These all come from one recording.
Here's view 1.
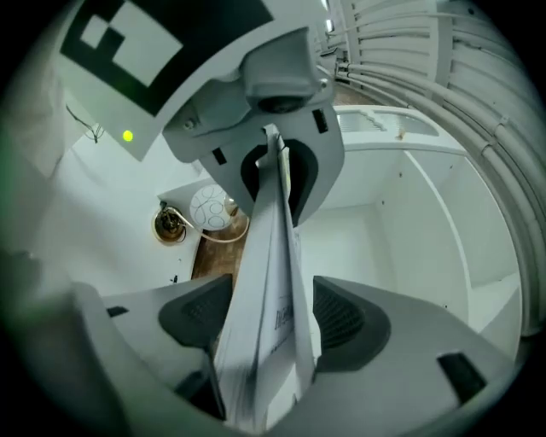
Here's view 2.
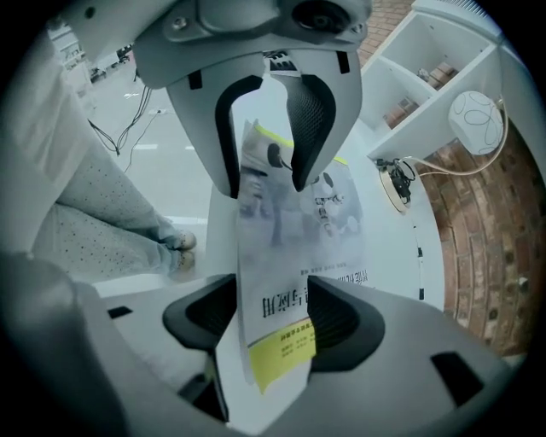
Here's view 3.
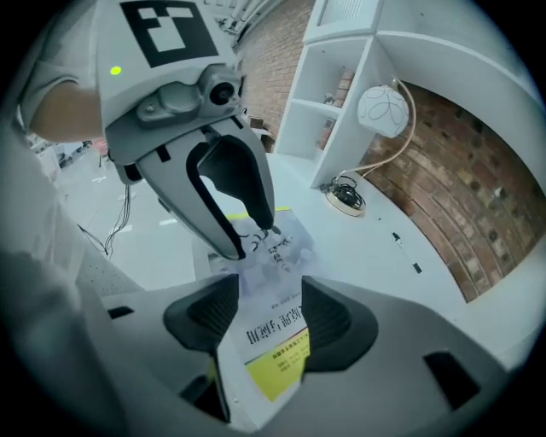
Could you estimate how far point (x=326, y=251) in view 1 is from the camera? 15.2 in
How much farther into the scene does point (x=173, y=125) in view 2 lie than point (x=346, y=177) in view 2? 32.5 in
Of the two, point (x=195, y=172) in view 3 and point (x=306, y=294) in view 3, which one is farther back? point (x=195, y=172) in view 3
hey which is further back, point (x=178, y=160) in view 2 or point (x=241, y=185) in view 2 point (x=178, y=160) in view 2
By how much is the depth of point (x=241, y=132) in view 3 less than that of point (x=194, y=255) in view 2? 25.9 in
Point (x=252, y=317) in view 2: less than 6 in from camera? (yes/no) yes
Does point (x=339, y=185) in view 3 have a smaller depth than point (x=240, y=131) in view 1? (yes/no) no
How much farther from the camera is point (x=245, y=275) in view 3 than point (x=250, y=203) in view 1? 1.9 in
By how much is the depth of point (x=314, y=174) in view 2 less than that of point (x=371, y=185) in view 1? 9.0 in
